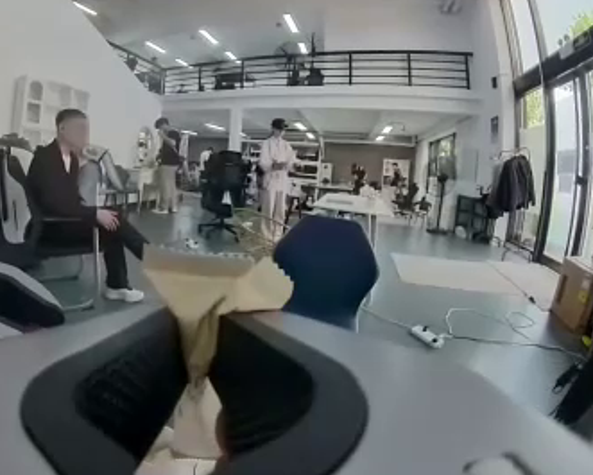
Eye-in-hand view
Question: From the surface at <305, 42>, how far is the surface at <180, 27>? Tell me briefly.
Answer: Just about 11.5 ft.

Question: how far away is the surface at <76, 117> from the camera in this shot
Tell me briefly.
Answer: Roughly 3.8 ft from the viewpoint.

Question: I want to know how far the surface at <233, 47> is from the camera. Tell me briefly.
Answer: Its depth is about 19.8 ft.

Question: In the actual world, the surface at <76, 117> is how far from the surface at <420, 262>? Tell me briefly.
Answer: Around 12.8 ft.

